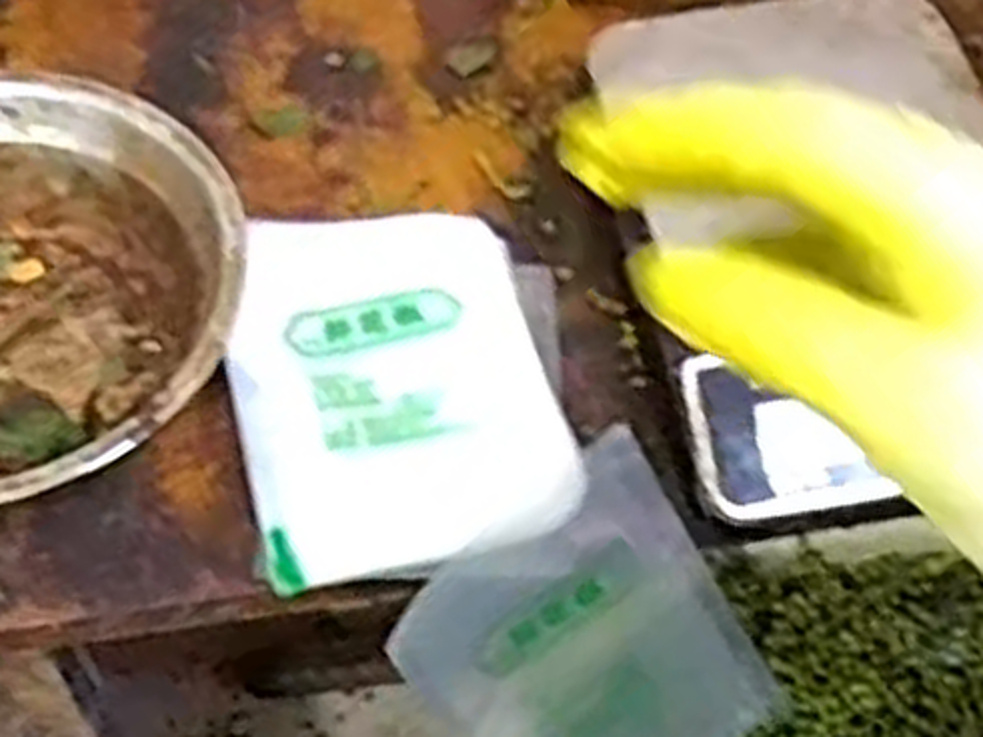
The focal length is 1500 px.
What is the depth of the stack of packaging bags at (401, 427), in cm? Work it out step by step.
Opposite edges: (401, 215), (401, 578)
Actual size ≈ 13.3 cm
Size in the image = 578 − 215 = 363 px
Depth = focal length × actual size / size in the image = 1500 × 13.3 / 363 = 55.0 cm
